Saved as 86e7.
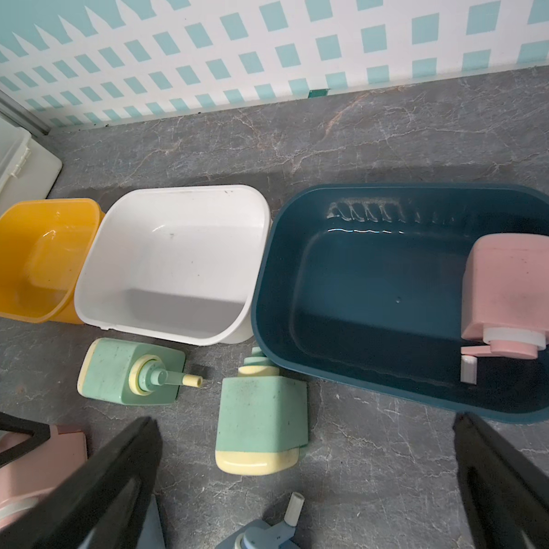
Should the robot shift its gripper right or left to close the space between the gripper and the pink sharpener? Right
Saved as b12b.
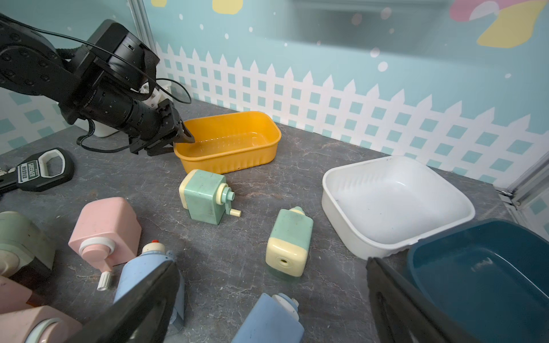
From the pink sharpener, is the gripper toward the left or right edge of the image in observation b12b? Right
